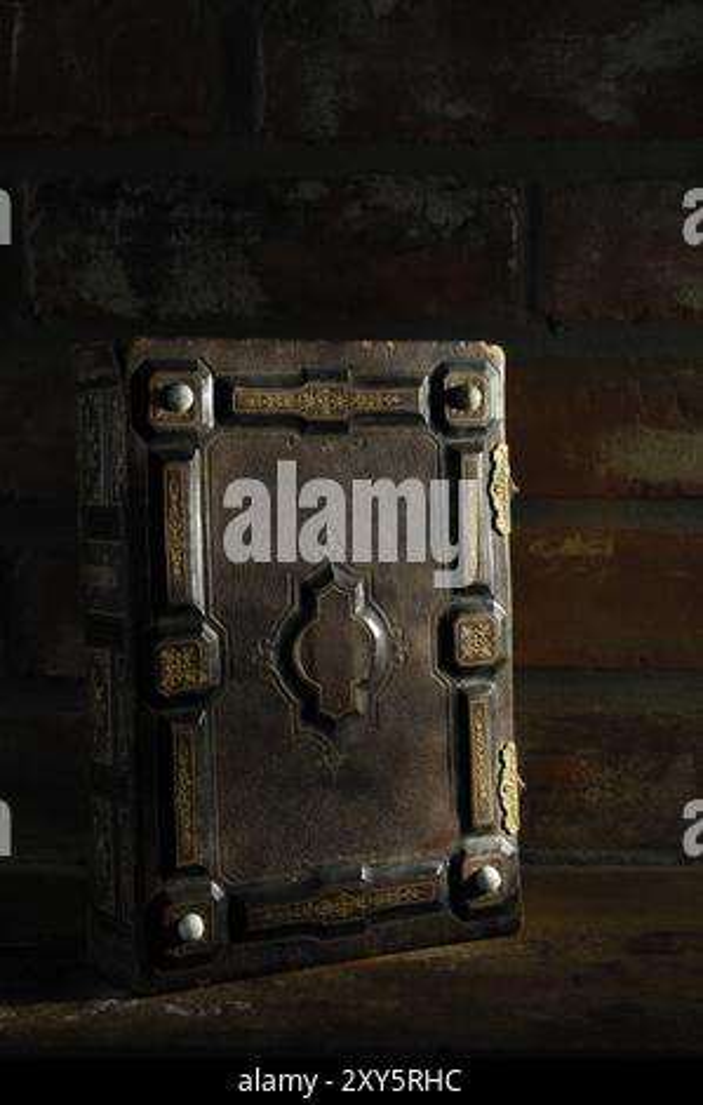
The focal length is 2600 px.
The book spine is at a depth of 983 mm.
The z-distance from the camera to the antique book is 991 mm.
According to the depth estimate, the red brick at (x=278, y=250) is 1121 mm from the camera.
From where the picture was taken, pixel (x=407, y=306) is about 1125 mm away.
